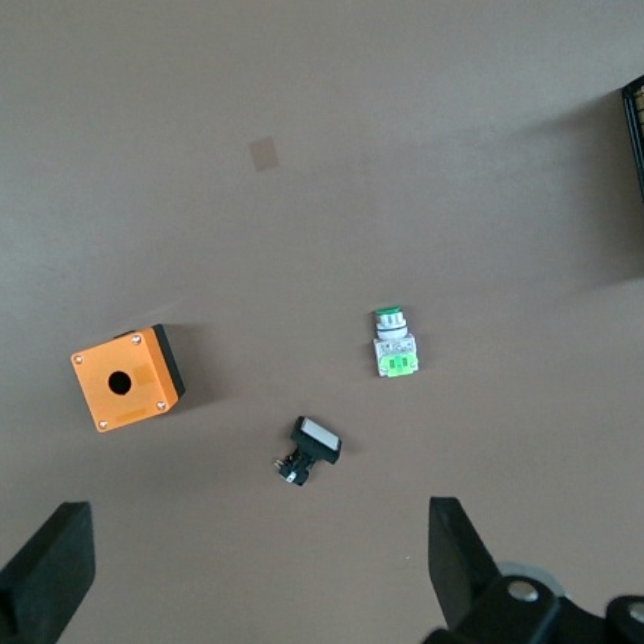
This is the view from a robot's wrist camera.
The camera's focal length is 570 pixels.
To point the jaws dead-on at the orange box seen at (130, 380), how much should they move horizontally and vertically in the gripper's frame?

147 mm to the left and 45 mm down

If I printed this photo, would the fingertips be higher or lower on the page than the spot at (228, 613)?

Higher

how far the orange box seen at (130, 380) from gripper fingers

About 387 mm

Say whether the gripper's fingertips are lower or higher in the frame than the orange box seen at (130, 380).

Lower

